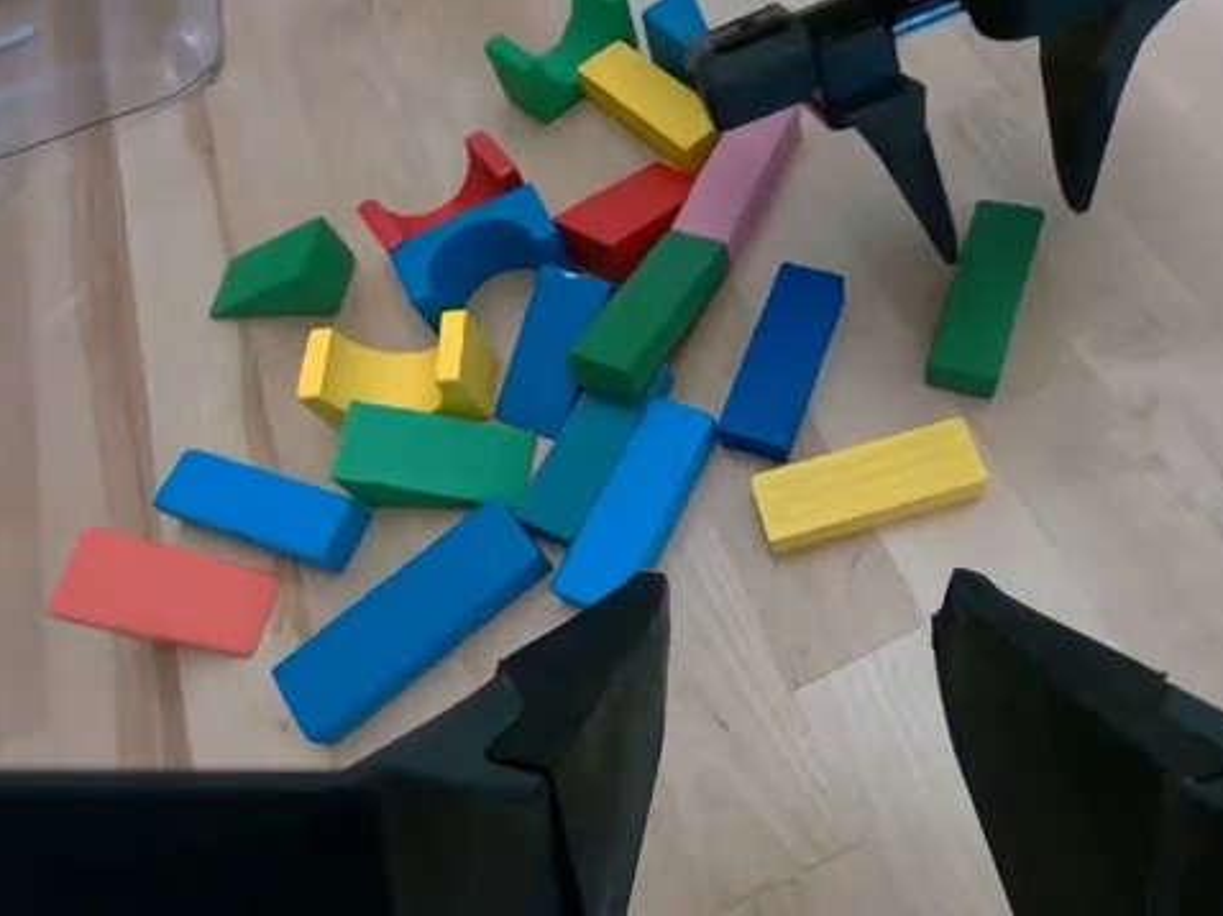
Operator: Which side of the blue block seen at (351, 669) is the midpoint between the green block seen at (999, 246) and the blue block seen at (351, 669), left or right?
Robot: right
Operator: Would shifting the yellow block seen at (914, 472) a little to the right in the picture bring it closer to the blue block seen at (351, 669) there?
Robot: no
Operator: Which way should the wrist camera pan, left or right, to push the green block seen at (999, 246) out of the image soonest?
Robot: left
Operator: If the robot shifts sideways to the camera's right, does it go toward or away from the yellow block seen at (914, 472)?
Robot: toward
